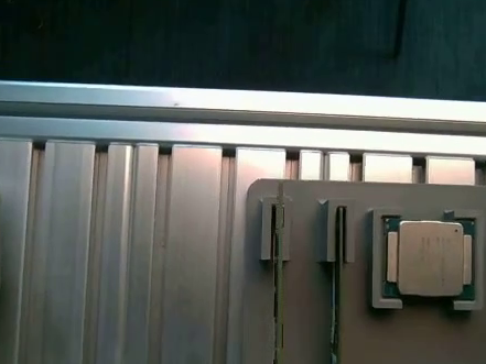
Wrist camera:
width (the square metal CPU chip): 4 cm
the square metal CPU chip depth value: 25 cm
